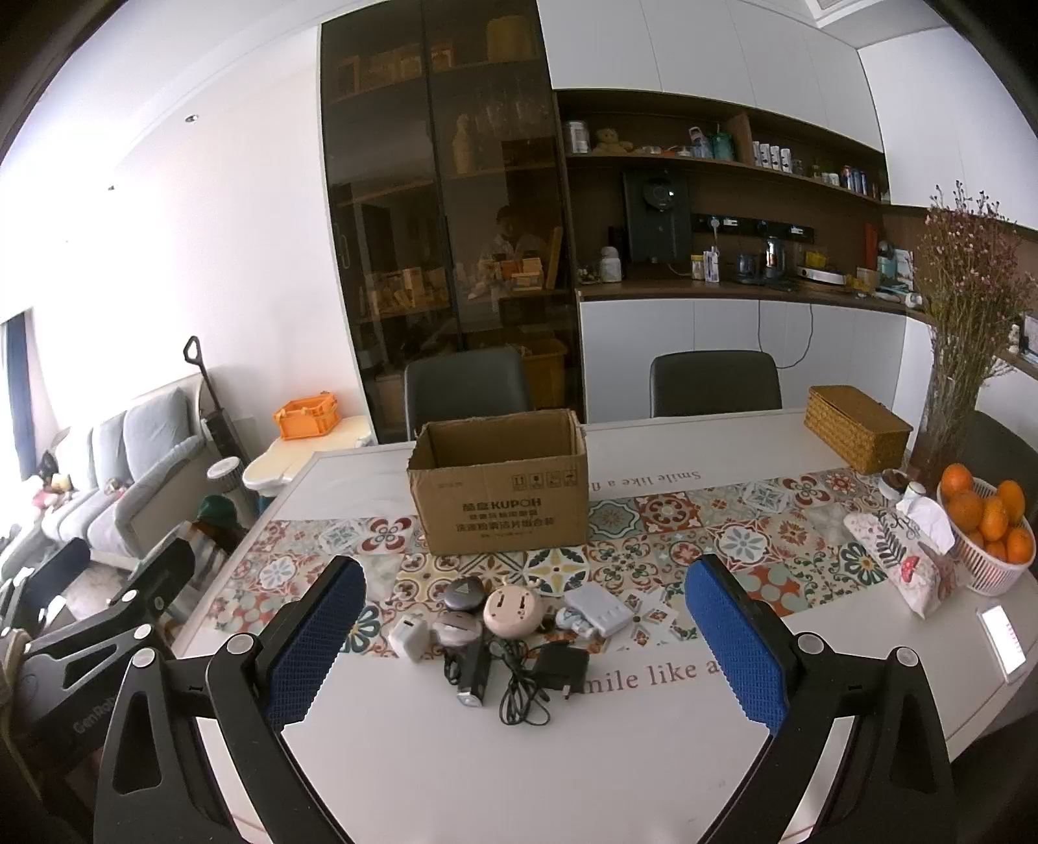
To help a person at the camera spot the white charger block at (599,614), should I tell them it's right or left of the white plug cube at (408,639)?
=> Right
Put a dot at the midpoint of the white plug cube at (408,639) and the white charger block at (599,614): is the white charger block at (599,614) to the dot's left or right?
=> Right
